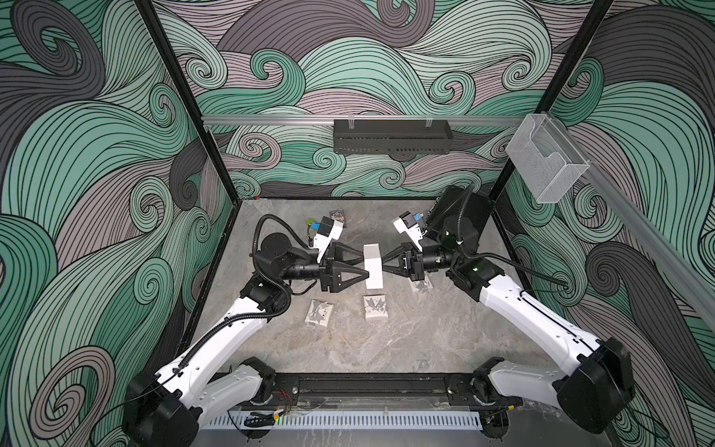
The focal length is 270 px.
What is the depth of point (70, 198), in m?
0.54
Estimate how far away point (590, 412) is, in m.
0.40
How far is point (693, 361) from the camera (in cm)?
54.0
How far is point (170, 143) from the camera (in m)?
0.85
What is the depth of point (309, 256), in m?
0.59
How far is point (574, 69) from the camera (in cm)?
82.2
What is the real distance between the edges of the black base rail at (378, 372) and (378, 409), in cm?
8.7
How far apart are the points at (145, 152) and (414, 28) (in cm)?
82.8
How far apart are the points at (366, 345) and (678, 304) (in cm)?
72.1
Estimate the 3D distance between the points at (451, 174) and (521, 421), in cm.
86.7
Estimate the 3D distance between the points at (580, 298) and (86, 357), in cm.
127.3
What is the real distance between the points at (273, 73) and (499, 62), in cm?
71.5
